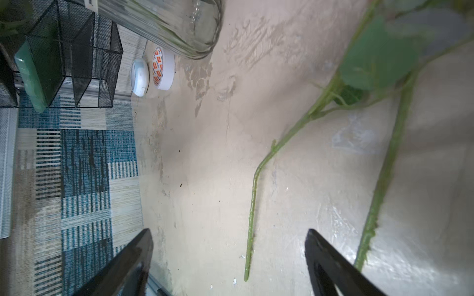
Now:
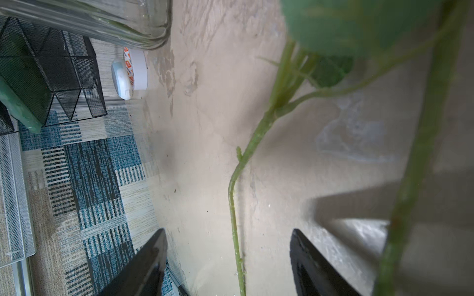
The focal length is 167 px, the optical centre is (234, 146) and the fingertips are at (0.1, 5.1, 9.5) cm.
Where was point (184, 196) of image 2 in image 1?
[192, 190]
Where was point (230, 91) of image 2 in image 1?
[266, 102]
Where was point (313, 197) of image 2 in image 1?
[325, 179]
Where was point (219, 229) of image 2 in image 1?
[230, 217]
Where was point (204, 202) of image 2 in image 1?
[217, 193]
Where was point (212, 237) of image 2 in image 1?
[219, 226]
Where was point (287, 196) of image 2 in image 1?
[304, 180]
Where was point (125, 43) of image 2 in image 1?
[171, 48]
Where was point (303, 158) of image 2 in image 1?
[321, 152]
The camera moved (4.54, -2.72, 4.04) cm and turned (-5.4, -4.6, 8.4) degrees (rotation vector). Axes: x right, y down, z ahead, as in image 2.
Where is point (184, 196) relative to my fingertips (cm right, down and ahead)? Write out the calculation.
Match in image 1: (192, 190)
Lens distortion: small
Without the rotation = (192, 190) rotated by (5.4, 4.6, -8.4) degrees = (212, 177)
Shift in x = 212 - 184 = 28 px
Pixels from centre = 212 - 234 = -22 px
Depth = (focal length * move right - pixels from centre * move ahead) / shift = (167 * 4.54 - (-22) * 4.04) / 28 = (758.18 - (-88.88)) / 28 = 847.06 / 28 = 30.3 cm
Right of the camera: about -9.0 cm
Down from the camera: about 8.5 cm
Offset = (right, down, depth) - fingertips = (-9.0, 8.5, 30.3) - (0.1, 5.1, 9.5) = (-9.1, 3.4, 20.8) cm
Is that point where the fingertips would close? no
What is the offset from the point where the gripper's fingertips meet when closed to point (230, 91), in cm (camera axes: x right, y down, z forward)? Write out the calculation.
Match in image 1: (266, 102)
Lens distortion: small
Without the rotation = (266, 102) rotated by (5.4, 4.6, -8.4) degrees = (273, 78)
Shift in x = 273 - 230 = 43 px
Pixels from centre = 273 - 234 = 39 px
Depth = (focal length * move right - pixels from centre * move ahead) / shift = (167 * 4.54 - 39 * 4.04) / 43 = (758.18 - 157.56) / 43 = 600.62 / 43 = 14.0 cm
Right of the camera: about -0.3 cm
Down from the camera: about -4.3 cm
Offset = (right, down, depth) - fingertips = (-0.3, -4.3, 14.0) - (0.1, 5.1, 9.5) = (-0.4, -9.4, 4.5) cm
Is that point where the fingertips would close? no
